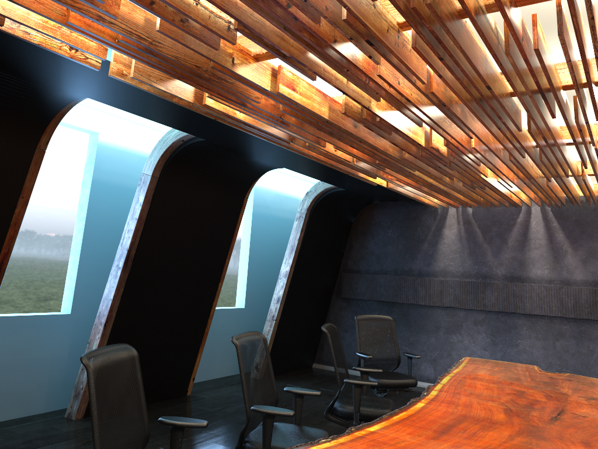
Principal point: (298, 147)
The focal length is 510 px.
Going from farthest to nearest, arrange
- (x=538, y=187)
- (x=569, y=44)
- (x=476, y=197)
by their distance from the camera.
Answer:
(x=476, y=197) > (x=538, y=187) > (x=569, y=44)

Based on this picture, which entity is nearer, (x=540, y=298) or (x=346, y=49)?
(x=346, y=49)

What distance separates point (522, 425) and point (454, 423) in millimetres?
460

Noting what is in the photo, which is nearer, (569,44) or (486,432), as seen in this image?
(569,44)

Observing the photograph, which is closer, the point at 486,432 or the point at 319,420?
the point at 486,432

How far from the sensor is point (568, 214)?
25.7 ft

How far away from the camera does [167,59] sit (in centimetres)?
319

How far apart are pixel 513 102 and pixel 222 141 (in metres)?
3.02

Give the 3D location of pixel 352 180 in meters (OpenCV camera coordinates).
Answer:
(0.78, 0.48, 7.45)

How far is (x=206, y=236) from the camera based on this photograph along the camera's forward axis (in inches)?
260

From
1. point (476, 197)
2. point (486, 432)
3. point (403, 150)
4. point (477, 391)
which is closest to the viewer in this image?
point (486, 432)

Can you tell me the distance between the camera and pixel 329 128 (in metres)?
4.47

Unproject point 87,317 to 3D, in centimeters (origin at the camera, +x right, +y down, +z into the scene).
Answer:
(-259, 208, 626)

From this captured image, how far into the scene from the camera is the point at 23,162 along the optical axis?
15.0 ft

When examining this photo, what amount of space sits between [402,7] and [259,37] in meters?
0.83

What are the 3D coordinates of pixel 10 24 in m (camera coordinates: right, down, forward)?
(-1.65, -0.70, 2.93)

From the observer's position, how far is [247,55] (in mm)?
3424

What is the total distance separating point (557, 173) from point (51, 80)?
5.05m

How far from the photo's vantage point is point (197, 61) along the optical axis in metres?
3.31

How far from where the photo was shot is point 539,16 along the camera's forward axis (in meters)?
3.65

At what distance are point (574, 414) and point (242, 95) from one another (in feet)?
10.9

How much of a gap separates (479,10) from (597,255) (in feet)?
21.2

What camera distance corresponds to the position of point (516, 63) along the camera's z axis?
294cm
